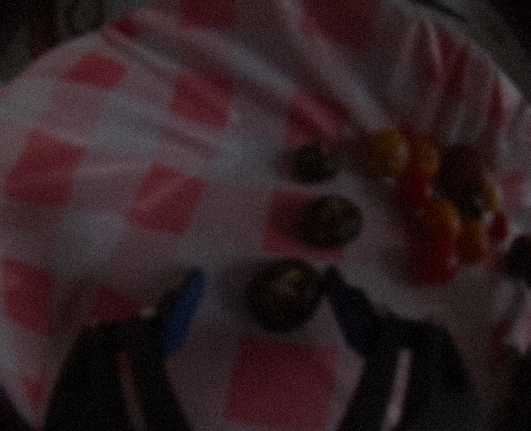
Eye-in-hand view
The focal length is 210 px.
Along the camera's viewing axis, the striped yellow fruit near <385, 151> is 14.8 centimetres out.
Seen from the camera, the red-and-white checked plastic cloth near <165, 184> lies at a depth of 15.4 centimetres.
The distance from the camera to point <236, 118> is 17.8 centimetres.
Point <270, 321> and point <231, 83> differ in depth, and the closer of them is point <270, 321>.
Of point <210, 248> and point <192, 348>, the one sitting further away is point <210, 248>.
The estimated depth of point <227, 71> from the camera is 15.1 centimetres.
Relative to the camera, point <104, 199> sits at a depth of 11.9 centimetres.
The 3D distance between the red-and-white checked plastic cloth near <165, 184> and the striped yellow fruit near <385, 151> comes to 18.7 centimetres.
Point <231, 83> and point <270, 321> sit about 18.9 centimetres from each other.
